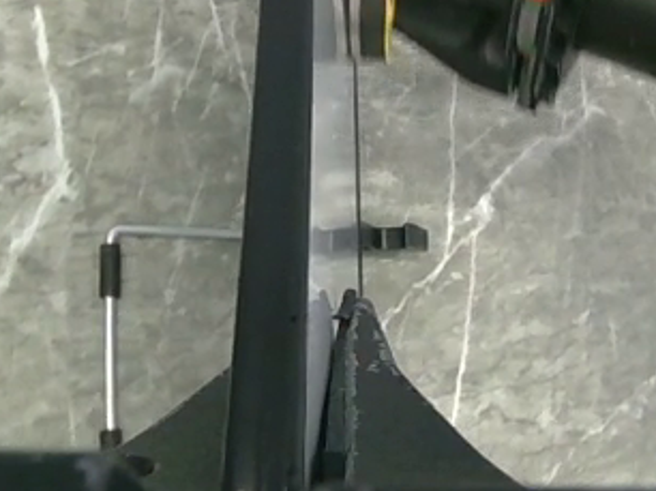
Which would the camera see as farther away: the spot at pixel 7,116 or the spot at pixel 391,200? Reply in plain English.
The spot at pixel 391,200 is further away.
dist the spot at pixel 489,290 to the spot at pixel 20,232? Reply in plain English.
Approximately 11.0 in.
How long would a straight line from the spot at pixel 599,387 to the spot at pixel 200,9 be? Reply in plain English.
roughly 13.7 in
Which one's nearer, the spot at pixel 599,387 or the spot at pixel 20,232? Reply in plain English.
The spot at pixel 20,232 is the nearer one.
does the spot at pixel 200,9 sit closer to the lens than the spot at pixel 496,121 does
Yes.
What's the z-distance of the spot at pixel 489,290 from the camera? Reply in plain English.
The spot at pixel 489,290 sits about 20.7 in away.
